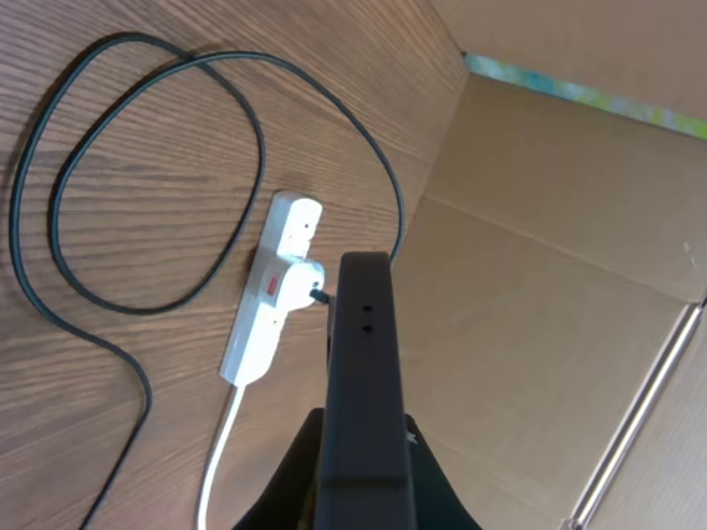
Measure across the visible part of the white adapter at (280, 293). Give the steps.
Actual size ≈ 6.6 cm
Edges: (246, 283), (310, 303)
Apparent size = √((310 - 246)² + (303 - 283)²) = 67 px
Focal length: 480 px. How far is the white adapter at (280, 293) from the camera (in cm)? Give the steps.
Distance = focal length · actual size / apparent size = 480 · 6.6 / 67 = 47.3 cm
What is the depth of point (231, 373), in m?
0.490
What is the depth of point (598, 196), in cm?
69.9
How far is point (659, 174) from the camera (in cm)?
66.8
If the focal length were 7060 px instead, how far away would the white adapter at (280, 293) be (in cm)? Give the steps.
Distance = focal length · actual size / apparent size = 7060 · 6.6 / 67 = 695.5 cm
